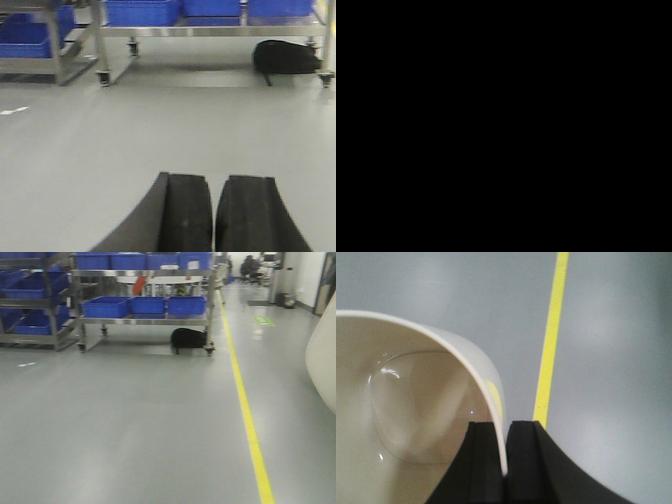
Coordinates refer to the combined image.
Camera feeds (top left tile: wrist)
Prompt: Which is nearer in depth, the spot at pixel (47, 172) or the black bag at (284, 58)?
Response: spot at pixel (47, 172)

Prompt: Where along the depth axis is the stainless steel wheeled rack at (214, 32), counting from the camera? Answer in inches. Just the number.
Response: 104.7

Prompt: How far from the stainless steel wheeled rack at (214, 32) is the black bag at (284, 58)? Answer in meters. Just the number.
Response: 0.578

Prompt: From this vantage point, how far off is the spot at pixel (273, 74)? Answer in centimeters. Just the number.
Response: 294.3

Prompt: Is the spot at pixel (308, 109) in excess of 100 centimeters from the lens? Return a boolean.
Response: True

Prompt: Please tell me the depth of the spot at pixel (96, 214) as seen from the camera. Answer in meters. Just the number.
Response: 1.674

